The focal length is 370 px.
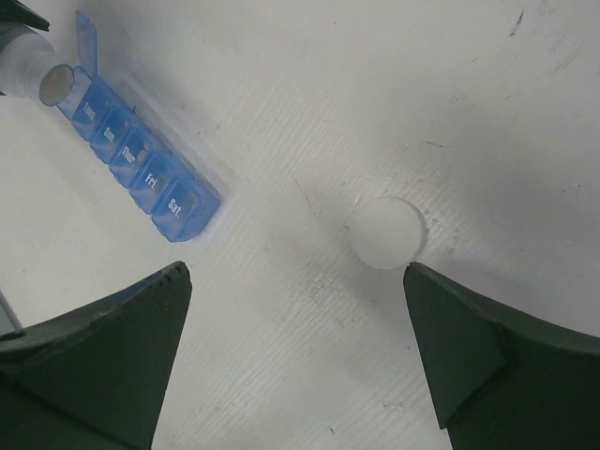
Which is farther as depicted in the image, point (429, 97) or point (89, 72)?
point (89, 72)

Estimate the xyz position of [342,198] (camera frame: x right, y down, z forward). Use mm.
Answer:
(24, -17, 214)

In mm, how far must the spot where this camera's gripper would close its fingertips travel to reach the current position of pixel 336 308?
75

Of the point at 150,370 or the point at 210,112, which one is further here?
the point at 210,112

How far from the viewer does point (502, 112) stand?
18.0cm

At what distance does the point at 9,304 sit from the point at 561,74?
1.552 feet

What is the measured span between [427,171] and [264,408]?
0.177 metres

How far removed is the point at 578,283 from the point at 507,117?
8.5 cm

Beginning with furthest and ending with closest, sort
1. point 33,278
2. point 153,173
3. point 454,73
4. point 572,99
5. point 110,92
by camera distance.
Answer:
point 33,278
point 110,92
point 153,173
point 454,73
point 572,99

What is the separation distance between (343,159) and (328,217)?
35mm

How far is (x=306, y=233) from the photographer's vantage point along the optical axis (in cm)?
22.3

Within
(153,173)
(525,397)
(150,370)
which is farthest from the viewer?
(153,173)

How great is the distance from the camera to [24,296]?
0.345 m

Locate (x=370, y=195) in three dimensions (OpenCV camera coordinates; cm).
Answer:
(3.9, -1.8, 20.7)

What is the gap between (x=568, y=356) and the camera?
0.060m

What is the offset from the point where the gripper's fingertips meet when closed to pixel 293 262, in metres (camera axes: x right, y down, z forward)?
(-0.003, 0.004, 0.077)

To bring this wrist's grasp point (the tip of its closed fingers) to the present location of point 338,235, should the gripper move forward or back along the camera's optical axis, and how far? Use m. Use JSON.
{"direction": "forward", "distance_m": 0.065}

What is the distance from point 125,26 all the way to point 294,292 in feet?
0.839

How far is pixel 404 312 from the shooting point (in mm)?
198

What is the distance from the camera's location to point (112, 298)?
103 mm

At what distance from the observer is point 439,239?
19.1 centimetres

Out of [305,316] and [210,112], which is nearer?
[305,316]

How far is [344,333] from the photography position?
21.2 cm

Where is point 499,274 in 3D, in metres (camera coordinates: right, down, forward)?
(0.098, 0.023, 0.180)

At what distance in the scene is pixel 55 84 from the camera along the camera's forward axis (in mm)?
268

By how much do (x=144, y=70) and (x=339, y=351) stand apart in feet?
0.831

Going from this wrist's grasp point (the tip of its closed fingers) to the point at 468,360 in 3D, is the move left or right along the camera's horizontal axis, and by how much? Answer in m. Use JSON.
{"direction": "right", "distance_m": 0.046}
